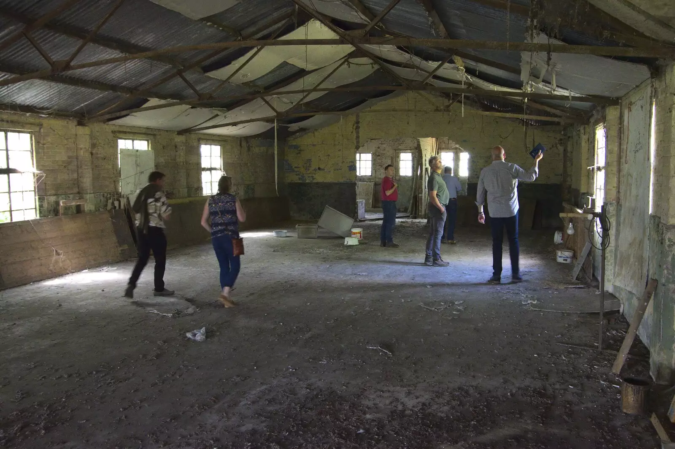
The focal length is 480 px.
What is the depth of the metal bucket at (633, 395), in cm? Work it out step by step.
Edges: (635, 377), (635, 415)
Real span ≈ 24.0 cm
Apparent span = 415 - 377 = 38 px
Depth = focal length * real span / apparent span = 480 * 24.0 / 38 = 303.2 cm
